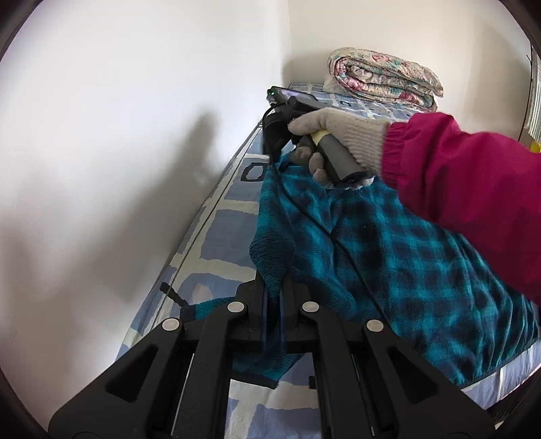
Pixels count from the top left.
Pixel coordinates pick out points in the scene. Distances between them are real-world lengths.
The spot at (180,52) and the spot at (268,273) sit about 38.1 cm from each other.
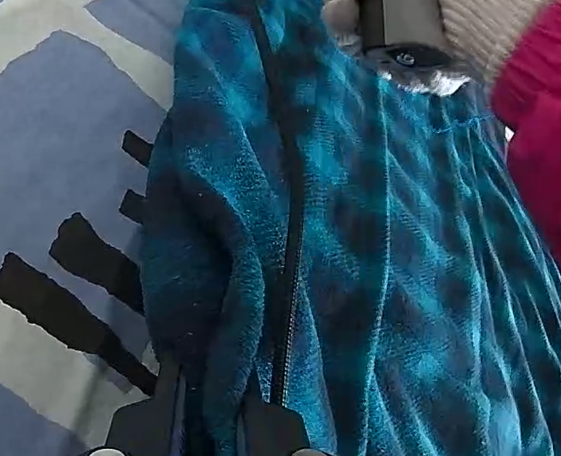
The spot at (400,160) and the spot at (144,374) sit about 27.5 cm from each other.
